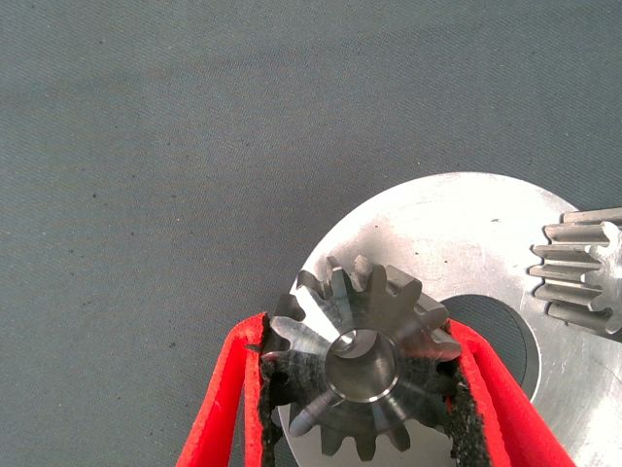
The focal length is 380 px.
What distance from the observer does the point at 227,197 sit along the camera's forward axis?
138 millimetres

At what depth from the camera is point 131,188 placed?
0.136 m

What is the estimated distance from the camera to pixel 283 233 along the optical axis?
0.140 m

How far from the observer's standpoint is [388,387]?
7.6 centimetres

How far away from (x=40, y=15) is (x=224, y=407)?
0.151m

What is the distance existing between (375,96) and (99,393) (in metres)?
0.148

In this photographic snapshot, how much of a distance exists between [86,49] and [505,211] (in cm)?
16.2

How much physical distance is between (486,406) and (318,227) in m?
0.085

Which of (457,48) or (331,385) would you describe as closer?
(331,385)

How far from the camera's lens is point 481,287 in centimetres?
13.6

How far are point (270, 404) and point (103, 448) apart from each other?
0.324ft

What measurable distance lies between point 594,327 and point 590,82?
97 millimetres

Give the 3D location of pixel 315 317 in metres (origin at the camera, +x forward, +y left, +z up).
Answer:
(0.079, 0.000, -0.016)

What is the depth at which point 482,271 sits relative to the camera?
0.136m

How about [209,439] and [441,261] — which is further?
[441,261]

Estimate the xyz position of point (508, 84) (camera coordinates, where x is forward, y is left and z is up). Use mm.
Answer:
(146, -74, 60)

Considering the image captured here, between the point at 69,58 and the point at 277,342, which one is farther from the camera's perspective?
the point at 69,58

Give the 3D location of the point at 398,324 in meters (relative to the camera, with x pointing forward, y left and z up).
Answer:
(0.078, -0.017, -0.018)

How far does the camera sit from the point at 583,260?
4.55 inches

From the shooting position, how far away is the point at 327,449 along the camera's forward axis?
0.078 metres

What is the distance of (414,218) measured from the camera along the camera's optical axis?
0.443 feet
